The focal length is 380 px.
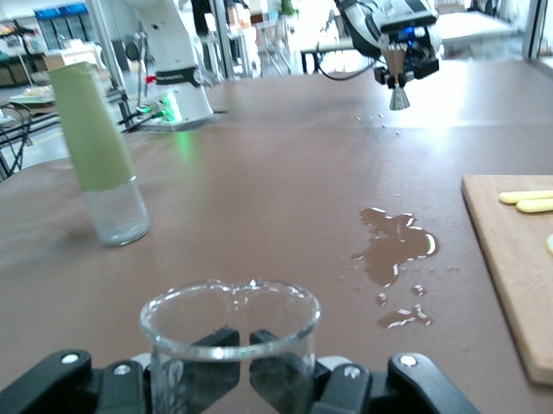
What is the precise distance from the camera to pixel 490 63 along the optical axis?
132.0cm

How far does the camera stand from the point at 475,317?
33.4 centimetres

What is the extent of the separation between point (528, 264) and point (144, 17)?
0.93m

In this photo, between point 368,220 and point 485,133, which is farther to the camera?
point 485,133

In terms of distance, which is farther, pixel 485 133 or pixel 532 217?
pixel 485 133

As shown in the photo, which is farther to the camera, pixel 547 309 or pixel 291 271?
pixel 291 271

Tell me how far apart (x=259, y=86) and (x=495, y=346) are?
1296mm

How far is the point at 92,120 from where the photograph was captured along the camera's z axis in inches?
17.55

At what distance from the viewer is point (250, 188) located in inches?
24.78

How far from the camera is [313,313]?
0.14m

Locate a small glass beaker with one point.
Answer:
(231, 349)

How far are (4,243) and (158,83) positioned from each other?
594mm

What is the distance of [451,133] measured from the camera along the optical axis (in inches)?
29.33

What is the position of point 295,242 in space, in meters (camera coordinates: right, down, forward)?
(0.024, 0.044, 0.472)

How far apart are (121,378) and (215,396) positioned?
2.7cm

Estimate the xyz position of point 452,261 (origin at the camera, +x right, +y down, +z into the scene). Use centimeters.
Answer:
(18.8, 5.9, 40.3)

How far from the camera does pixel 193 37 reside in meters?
1.00

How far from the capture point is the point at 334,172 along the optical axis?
0.65 metres
